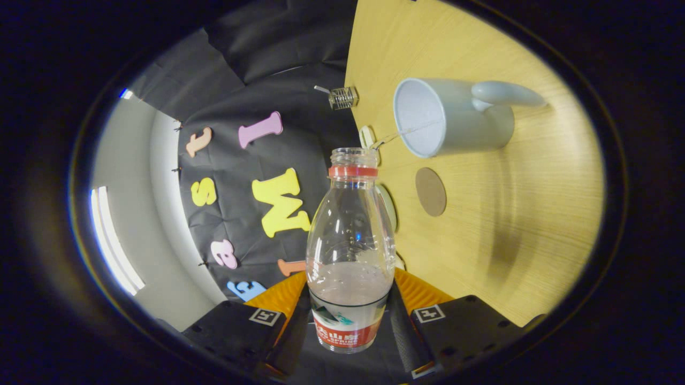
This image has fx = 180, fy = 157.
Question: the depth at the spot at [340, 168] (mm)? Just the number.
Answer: 97

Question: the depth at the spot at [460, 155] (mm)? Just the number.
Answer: 207

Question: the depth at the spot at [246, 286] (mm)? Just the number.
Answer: 962

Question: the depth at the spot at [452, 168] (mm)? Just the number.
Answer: 234

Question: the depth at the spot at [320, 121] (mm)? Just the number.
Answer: 822

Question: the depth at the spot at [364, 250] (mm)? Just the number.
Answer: 91

